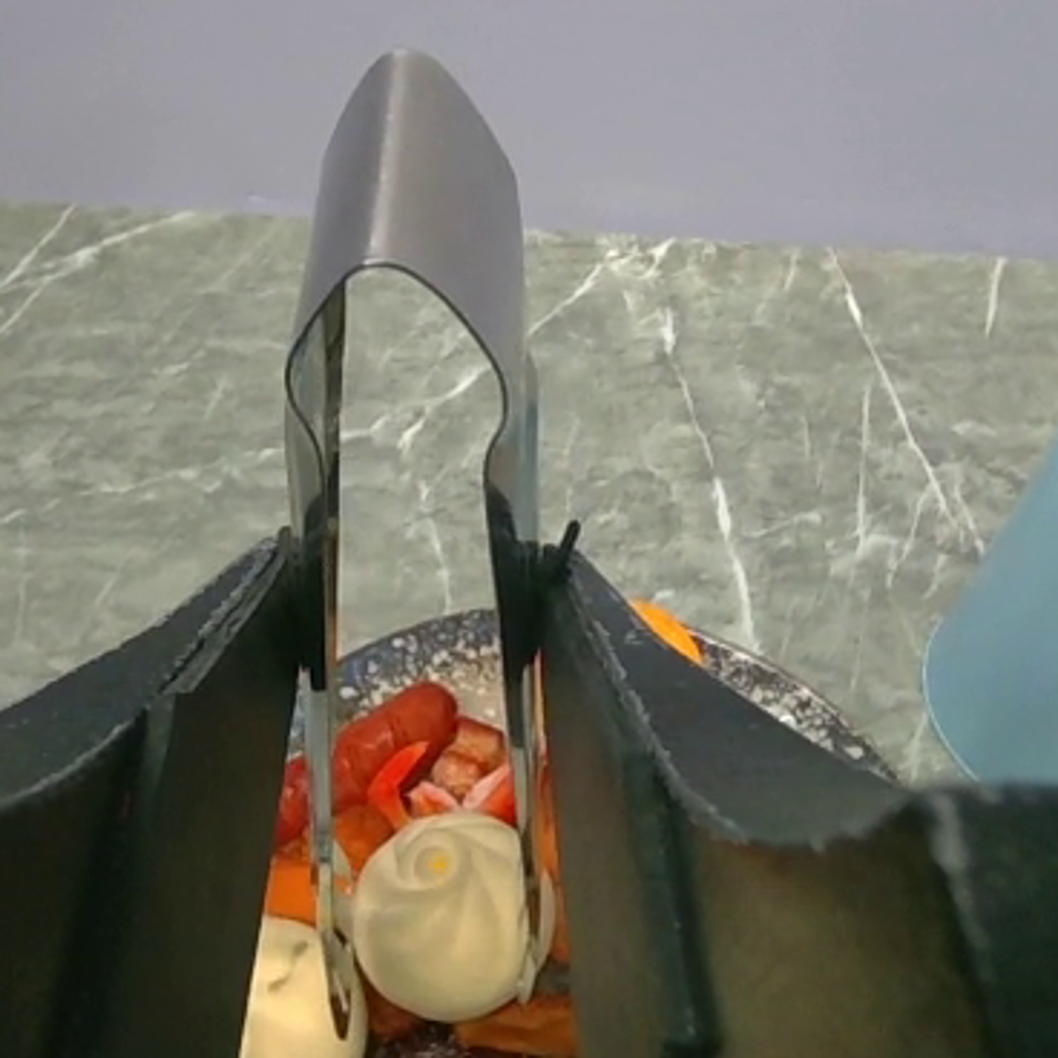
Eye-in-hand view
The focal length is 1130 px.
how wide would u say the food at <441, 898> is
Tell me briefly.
Around 49 millimeters across.
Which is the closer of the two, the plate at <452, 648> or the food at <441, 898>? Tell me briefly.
Pretty sure it's the food.
